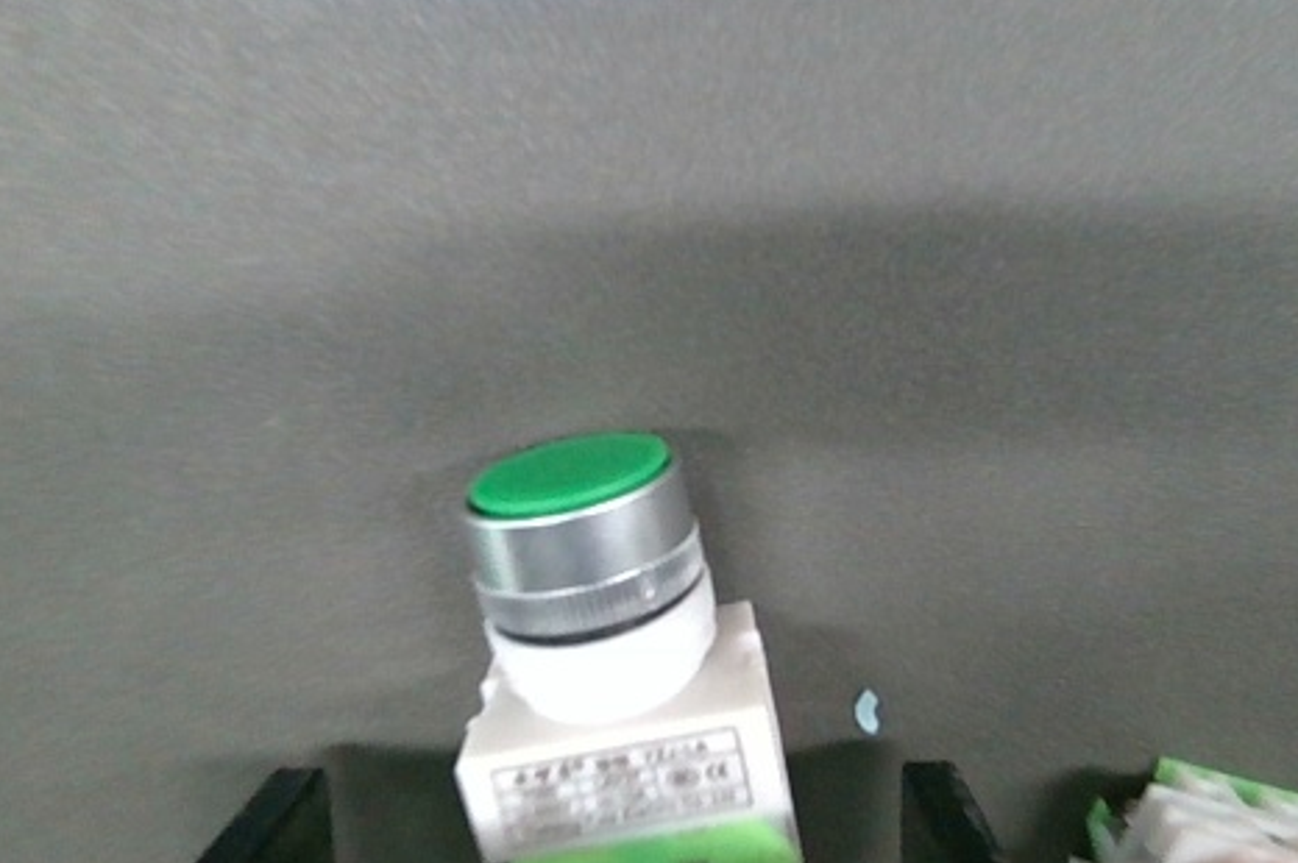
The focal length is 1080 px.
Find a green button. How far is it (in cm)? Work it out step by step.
Location: (572, 474)
Edge pixels: (468, 500), (666, 450)
Span in pixels = √((666 - 468)² + (500 - 450)²) = 204 px
Physical span ≈ 2.4 cm
Depth = focal length · physical span / span in pixels = 1080 · 2.4 / 204 = 12.7 cm
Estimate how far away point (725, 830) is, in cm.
12.7
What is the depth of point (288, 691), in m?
0.150
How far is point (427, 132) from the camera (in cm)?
13.0
